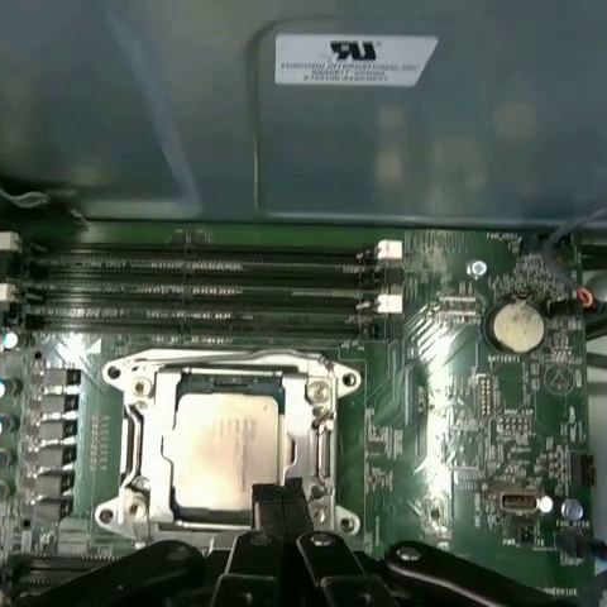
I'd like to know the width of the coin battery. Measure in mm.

24

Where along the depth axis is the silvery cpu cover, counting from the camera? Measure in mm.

196

